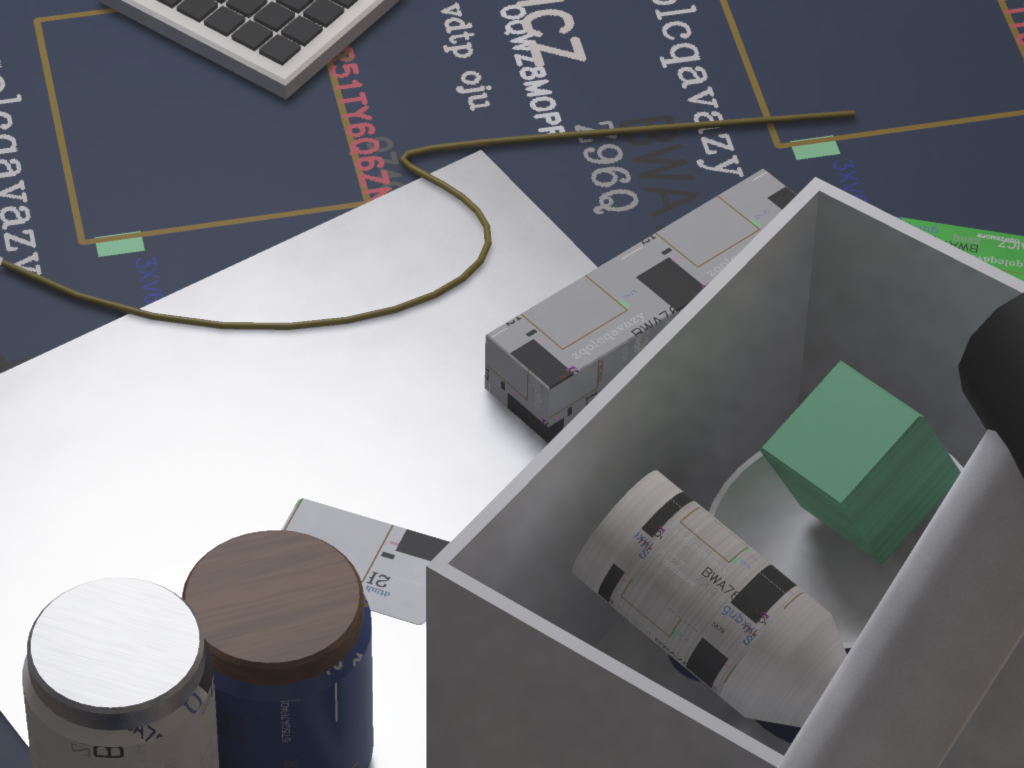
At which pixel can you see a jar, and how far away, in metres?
[286,651], 1.787 metres

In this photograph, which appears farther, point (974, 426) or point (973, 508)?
point (974, 426)

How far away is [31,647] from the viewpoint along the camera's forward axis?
68.13 inches

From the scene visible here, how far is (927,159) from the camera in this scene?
2170 mm

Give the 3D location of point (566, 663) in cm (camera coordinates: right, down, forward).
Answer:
(2.3, 11.7, 172.2)

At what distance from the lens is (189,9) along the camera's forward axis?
2.217 m

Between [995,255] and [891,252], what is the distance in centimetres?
12.7

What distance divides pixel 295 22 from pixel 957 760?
84.7cm

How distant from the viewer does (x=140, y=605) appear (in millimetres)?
1747

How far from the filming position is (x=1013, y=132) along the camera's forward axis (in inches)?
86.05

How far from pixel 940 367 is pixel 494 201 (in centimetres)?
31.2

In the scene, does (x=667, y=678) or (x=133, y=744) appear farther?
(x=667, y=678)

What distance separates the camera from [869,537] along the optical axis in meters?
1.812

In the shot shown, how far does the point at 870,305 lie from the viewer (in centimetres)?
193.2

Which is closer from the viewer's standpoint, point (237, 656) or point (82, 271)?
point (237, 656)

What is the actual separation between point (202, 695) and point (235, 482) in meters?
0.278

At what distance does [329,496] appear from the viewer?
199.8 cm

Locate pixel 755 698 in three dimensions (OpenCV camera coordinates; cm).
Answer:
(10.4, 13.4, 175.0)
